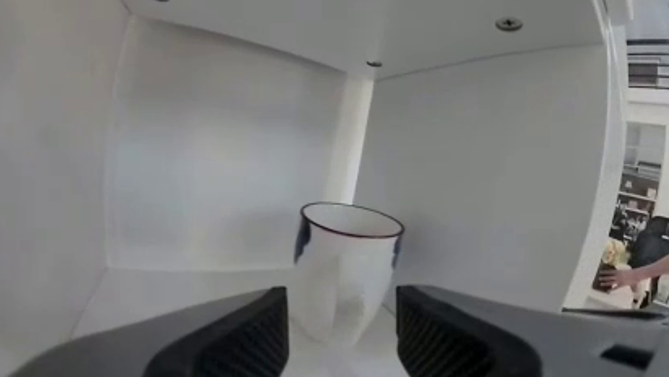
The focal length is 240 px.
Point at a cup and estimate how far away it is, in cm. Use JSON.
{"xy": [348, 278], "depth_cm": 14.9}
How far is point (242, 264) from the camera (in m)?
0.248
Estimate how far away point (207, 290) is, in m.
0.190
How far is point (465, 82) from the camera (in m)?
0.171
